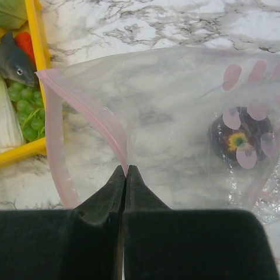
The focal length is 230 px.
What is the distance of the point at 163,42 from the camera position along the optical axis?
397mm

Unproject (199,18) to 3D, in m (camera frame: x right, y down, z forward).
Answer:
(0.103, -0.211, 0.395)

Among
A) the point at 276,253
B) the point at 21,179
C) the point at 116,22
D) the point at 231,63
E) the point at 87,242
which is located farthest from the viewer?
the point at 116,22

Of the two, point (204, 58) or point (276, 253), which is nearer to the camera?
point (276, 253)

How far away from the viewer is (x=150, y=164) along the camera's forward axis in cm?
34.8

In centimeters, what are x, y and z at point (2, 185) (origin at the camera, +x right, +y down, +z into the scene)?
(-23.7, 7.9, 38.9)

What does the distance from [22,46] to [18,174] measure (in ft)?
0.739

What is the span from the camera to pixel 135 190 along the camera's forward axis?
0.330 ft

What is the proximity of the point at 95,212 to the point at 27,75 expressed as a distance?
14.00 inches

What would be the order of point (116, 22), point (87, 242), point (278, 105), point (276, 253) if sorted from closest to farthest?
point (87, 242) → point (276, 253) → point (278, 105) → point (116, 22)

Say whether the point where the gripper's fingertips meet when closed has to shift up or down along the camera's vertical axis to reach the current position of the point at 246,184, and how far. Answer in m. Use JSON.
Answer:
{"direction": "down", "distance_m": 0.040}

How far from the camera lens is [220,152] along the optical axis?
33.2cm

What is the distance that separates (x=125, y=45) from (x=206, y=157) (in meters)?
0.243

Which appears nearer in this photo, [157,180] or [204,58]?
[157,180]

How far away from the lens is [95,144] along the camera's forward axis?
0.373 meters

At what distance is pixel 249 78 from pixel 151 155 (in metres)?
0.191

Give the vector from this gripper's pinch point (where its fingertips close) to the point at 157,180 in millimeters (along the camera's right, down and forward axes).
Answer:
(34, 40, 191)

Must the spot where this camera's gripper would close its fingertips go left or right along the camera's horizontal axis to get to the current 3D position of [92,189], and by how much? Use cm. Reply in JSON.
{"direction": "left", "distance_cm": 6.6}

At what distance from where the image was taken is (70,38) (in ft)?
1.442

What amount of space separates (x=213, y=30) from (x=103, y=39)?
195 millimetres

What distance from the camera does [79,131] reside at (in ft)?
1.266

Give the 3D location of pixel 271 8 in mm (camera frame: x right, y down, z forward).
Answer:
(214, -214, 373)

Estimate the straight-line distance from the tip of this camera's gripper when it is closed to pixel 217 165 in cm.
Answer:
21.6

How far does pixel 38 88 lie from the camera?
38.3 cm

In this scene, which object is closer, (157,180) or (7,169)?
(157,180)

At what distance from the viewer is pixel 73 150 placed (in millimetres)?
379

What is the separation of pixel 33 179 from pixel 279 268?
14.87 inches
